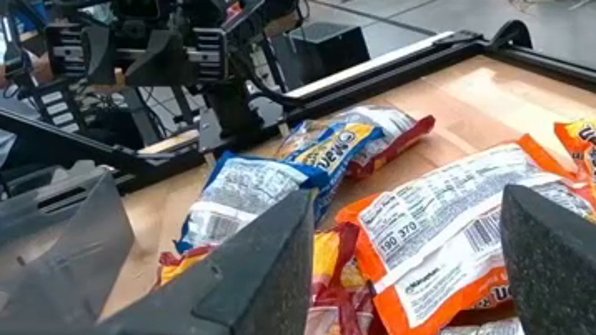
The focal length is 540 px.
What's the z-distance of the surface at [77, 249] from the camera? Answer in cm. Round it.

Around 52 cm.

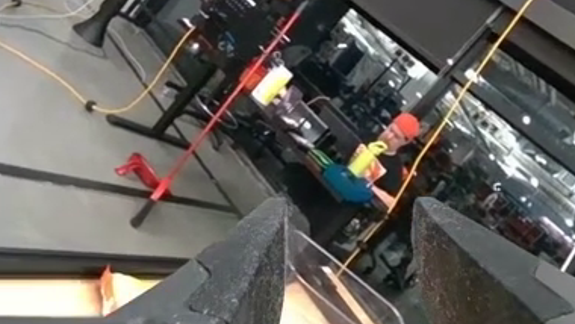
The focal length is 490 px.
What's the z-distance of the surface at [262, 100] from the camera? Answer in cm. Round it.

Around 235 cm.

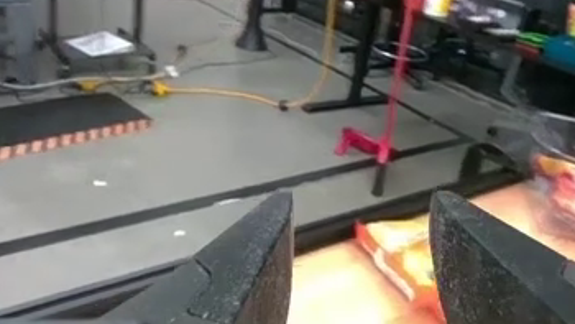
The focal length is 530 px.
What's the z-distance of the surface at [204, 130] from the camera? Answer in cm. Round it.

Around 258 cm.

